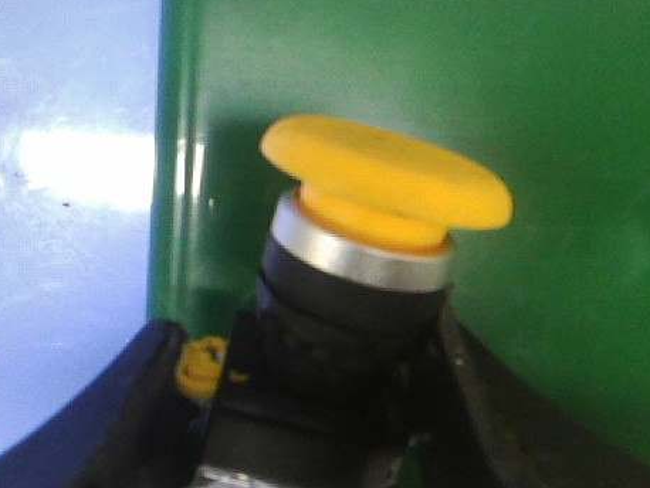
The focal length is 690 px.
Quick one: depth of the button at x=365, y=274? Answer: approximately 4.1 inches
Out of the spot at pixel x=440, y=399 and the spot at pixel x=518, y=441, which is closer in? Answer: the spot at pixel x=518, y=441
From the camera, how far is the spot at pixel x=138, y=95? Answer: approximately 8.2 inches
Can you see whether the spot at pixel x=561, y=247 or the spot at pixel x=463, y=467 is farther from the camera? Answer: the spot at pixel x=561, y=247
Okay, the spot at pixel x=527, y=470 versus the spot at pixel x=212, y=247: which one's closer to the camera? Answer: the spot at pixel x=527, y=470
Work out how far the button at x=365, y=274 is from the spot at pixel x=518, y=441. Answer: approximately 1.3 inches
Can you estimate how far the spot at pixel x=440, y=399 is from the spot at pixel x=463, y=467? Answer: approximately 0.5 inches
